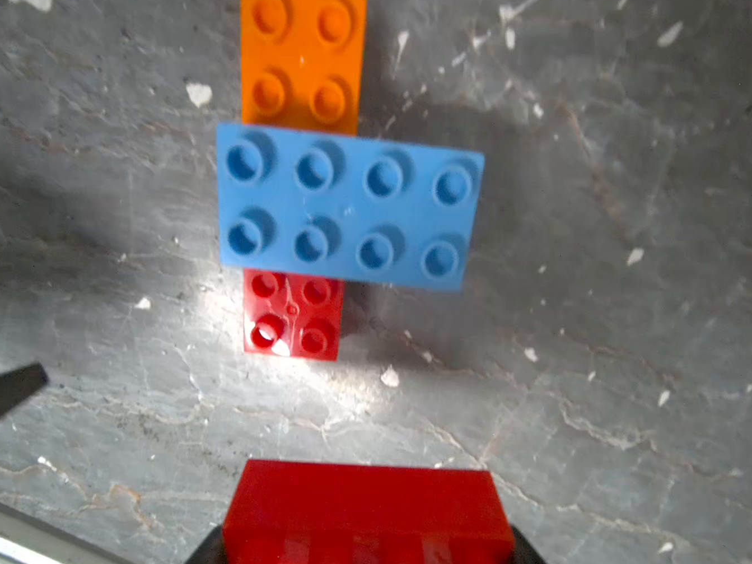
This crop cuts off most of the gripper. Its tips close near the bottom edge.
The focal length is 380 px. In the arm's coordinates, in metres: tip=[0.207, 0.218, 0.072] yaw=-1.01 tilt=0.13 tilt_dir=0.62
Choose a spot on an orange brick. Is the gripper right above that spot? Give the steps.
Orange brick: pixel (304, 32)
Spot straight below the gripper: (372, 544)
Offset right in the image ≈ -0.019 m
Offset up in the image ≈ 0.115 m
Image right, in the arm's axes = (cos(yaw), sin(yaw)) = (cos(-1.01), sin(-1.01)) = (0.532, -0.847)
Image up, in the arm's axes = (-sin(yaw), cos(yaw)) = (0.847, 0.532)
Move = offset right * image right + offset up * image up = -0.019 * (0.532, -0.847) + 0.115 * (0.847, 0.532) = (0.087, 0.077) m
New position = tip + move = (0.207, 0.218) + (0.087, 0.077) = (0.294, 0.295) m
Distance to move = sqrt(0.087^2 + 0.077^2) = 0.116 m
Lined up (within 0.02 m)? 0.116 >= 0.02, so no
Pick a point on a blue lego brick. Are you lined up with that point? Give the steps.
Blue lego brick: pixel (337, 208)
Spot straight below the gripper: (372, 544)
Offset right in the image ≈ -0.009 m
Offset up in the image ≈ 0.075 m
Image right, in the arm's axes = (cos(yaw), sin(yaw)) = (cos(-1.01), sin(-1.01)) = (0.532, -0.847)
Image up, in the arm's axes = (-sin(yaw), cos(yaw)) = (0.847, 0.532)
Move = offset right * image right + offset up * image up = -0.009 * (0.532, -0.847) + 0.075 * (0.847, 0.532) = (0.059, 0.048) m
New position = tip + move = (0.207, 0.218) + (0.059, 0.048) = (0.266, 0.266) m
Distance to move = sqrt(0.059^2 + 0.048^2) = 0.076 m
Lined up (within 0.02 m)? 0.076 >= 0.02, so no
